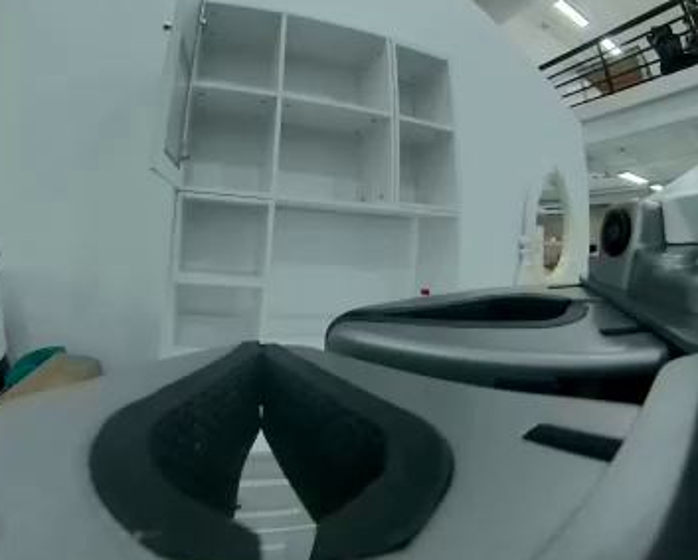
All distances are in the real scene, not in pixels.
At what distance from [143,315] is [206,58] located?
1002mm

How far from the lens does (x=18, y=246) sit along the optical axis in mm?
655

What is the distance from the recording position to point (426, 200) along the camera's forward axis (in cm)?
123.8

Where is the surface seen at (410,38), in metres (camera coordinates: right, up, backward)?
(0.378, 1.134, -1.195)

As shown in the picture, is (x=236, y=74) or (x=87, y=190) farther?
(x=236, y=74)

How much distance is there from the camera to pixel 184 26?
425mm

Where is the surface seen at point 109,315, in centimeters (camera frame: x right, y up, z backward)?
(-82.0, -17.7, -86.0)

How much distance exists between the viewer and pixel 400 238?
1.308 metres

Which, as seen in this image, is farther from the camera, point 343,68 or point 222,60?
point 343,68

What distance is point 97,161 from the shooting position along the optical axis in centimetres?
73.0

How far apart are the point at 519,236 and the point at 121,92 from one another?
2076 mm

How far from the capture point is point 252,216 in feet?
3.288

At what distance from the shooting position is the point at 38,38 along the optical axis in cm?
47.9

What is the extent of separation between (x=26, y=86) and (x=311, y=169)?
1200 millimetres

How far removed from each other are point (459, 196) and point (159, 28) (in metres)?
1.330

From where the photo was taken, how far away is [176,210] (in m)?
0.693

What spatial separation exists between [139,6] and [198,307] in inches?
48.42

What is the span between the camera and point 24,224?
2.134ft

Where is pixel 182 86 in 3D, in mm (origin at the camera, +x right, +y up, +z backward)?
(-373, 446, -520)

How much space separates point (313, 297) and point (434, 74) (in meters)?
1.035

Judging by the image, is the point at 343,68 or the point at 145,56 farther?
the point at 343,68
